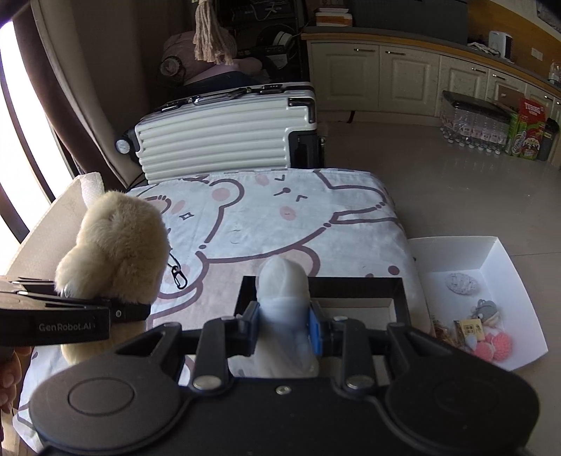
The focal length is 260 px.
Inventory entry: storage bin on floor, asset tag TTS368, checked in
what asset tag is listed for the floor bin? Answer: Asset tag TTS368
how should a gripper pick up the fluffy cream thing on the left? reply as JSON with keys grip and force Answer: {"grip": "wide grasp around the body", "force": "gentle, it looks soft and squashable"}
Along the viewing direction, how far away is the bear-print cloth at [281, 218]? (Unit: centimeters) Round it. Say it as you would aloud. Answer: Fifty centimetres.
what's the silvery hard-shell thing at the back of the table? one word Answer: suitcase
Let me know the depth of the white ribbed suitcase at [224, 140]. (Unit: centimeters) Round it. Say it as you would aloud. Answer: Fifty-eight centimetres.
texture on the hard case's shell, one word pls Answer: ribbed
